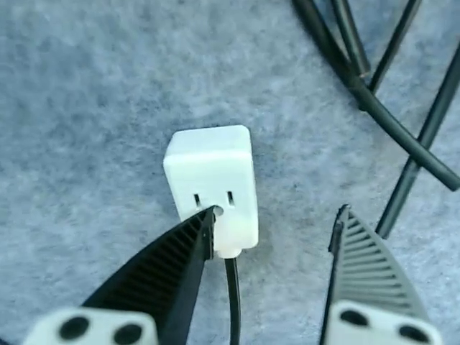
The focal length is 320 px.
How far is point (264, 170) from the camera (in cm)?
15.5
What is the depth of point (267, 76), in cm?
13.0
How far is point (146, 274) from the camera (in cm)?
9.4
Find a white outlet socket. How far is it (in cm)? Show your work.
Position in the image: (211, 185)
Endpoints: (173, 198), (255, 188)
Span in pixels = sqrt((255 - 173)**2 + (198 - 188)**2) = 83 px
Real span ~ 3.4 cm
Depth = focal length * real span / span in pixels = 320 * 3.4 / 83 = 13.1 cm
